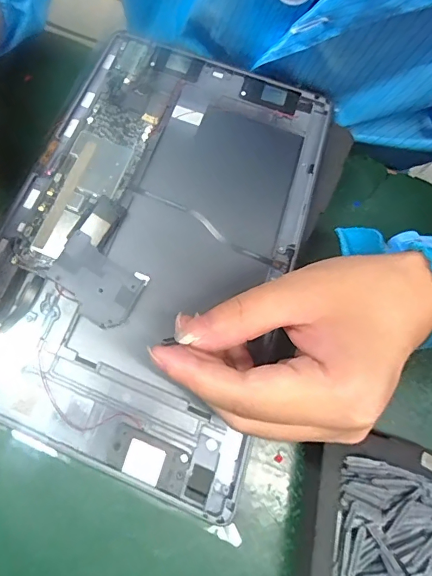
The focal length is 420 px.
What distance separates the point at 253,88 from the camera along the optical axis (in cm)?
28.1

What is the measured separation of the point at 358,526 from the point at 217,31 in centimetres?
28.6

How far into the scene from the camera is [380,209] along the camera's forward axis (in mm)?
309

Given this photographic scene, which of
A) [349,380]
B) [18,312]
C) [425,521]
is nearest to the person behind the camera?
[349,380]

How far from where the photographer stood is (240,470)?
0.238 metres

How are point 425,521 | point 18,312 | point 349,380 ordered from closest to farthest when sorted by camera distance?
point 349,380
point 18,312
point 425,521

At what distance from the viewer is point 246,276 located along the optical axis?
0.258 m

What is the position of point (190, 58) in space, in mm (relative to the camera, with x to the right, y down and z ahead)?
(-18, -169, 278)

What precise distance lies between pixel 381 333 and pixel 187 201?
0.126 m

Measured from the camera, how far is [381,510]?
0.837 ft

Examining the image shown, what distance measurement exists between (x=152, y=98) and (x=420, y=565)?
28.5 centimetres

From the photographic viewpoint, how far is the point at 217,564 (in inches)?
9.80

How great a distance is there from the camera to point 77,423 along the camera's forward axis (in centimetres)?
22.4

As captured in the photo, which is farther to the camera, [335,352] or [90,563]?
[90,563]

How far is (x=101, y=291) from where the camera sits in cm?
23.3

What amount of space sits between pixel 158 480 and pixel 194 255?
0.111 metres

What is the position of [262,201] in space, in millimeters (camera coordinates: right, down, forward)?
(28, -58, 268)

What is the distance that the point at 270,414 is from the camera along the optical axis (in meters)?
0.186

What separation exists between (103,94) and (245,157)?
10.7cm

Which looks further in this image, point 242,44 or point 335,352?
point 242,44

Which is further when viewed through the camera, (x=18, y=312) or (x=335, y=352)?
(x=18, y=312)

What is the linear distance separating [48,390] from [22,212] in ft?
0.326

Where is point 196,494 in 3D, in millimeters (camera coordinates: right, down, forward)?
(-13, 89, 231)
